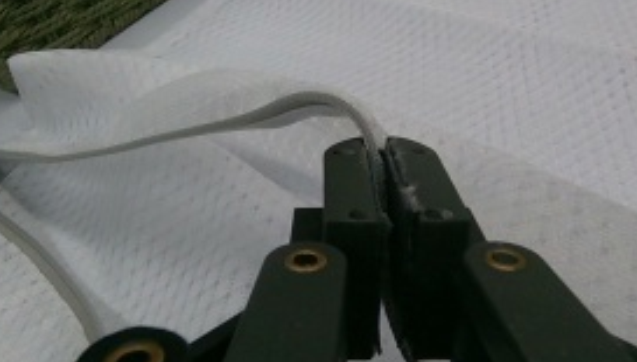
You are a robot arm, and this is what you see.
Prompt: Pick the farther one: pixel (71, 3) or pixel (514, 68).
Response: pixel (71, 3)

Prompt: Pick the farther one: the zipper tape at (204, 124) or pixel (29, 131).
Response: pixel (29, 131)

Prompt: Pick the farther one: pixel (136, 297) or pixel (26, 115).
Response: pixel (26, 115)

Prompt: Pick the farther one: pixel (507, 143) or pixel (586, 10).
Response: pixel (586, 10)

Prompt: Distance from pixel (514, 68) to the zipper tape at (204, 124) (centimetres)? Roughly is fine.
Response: roughly 13 centimeters

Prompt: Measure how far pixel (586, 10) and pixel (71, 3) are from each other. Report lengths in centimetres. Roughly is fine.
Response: roughly 27 centimeters

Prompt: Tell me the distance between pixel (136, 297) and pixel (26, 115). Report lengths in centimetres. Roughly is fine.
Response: roughly 15 centimeters

